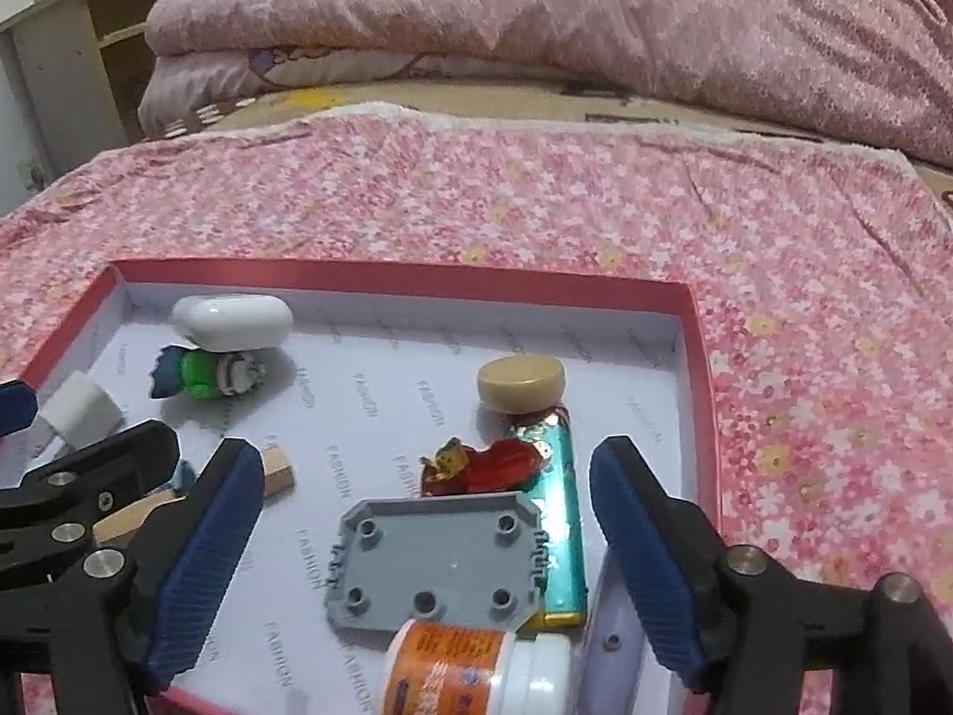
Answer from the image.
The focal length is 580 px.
### What's the minimum gripper opening that fits around the round tan disc?
[a] 5.7 inches
[b] 12.2 inches
[c] 1.2 inches
[d] 2.6 inches
c

### Looking at this photo, what's the depth of the bedspread near (x=895, y=420)?
[a] 3.6 inches
[b] 6.6 inches
b

### which is nearer, the orange label or the round tan disc
[a] the orange label
[b] the round tan disc
a

